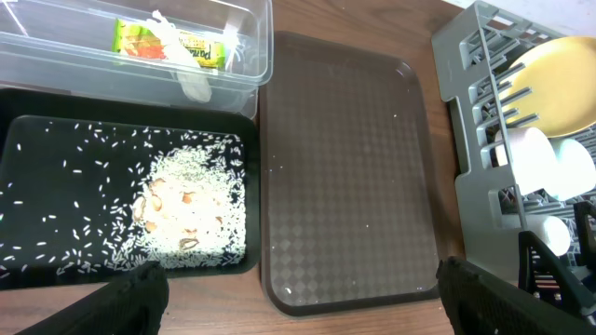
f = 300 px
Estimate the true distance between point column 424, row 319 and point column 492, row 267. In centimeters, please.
13.3 centimeters
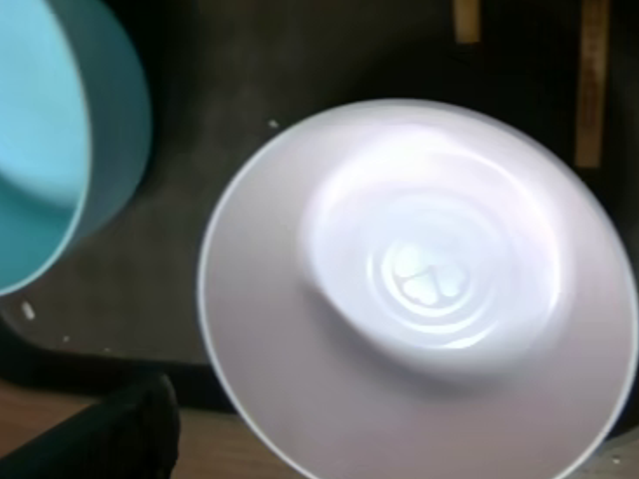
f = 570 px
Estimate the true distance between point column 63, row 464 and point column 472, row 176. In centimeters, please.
12.5 centimeters
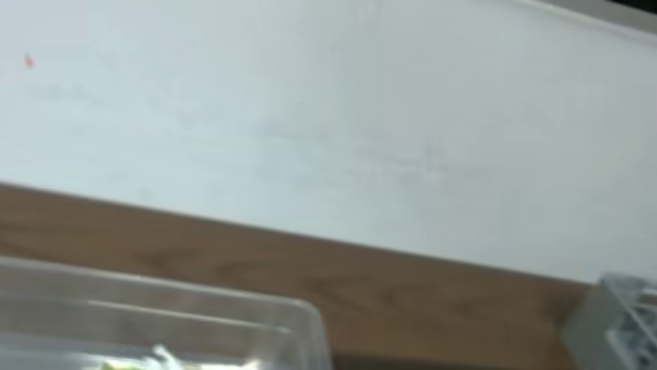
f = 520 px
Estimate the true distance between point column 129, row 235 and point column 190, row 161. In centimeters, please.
11.6 centimeters
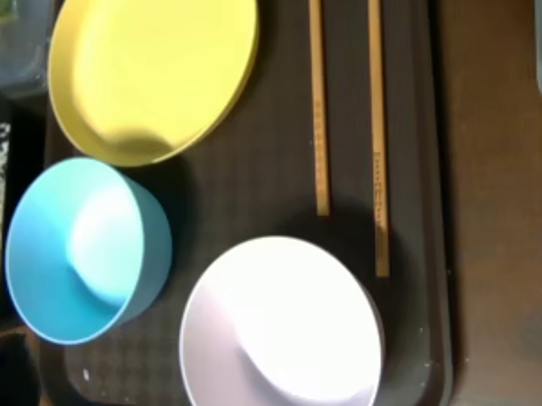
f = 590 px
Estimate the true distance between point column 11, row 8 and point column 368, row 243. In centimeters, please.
34.0 centimeters
